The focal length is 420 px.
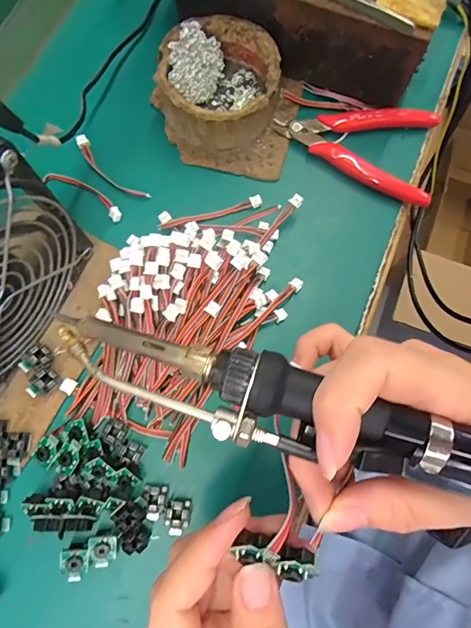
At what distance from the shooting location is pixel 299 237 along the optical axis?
298 millimetres

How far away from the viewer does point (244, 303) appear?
27.0 centimetres

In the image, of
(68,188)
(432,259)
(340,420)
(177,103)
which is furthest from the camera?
(432,259)

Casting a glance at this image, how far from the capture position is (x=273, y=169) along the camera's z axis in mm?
305

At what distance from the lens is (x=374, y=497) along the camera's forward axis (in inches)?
5.86

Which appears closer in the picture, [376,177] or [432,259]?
[376,177]

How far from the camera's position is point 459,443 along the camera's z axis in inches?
5.48

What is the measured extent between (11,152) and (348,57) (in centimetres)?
23.2

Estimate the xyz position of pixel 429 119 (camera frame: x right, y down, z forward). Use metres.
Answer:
(0.147, -0.147, 0.309)

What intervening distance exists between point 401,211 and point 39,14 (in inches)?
13.21

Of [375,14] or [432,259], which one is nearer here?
[375,14]

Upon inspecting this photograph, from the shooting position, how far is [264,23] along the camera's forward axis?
0.28m

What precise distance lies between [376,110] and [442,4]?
0.238ft

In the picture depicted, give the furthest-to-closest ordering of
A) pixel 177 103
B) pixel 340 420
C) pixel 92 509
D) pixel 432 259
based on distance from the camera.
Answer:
pixel 432 259, pixel 177 103, pixel 92 509, pixel 340 420

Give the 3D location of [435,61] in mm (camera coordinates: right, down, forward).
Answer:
(189, -239, 382)

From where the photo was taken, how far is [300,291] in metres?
0.29

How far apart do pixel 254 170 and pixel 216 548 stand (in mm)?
242

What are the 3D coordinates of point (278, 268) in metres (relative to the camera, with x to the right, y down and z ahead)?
(0.030, -0.032, 0.290)

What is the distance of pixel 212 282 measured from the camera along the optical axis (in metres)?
0.26

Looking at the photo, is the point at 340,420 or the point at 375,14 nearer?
the point at 340,420

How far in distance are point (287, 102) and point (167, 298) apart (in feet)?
0.60

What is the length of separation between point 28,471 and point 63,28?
13.10 inches

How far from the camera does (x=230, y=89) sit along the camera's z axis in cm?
31.5
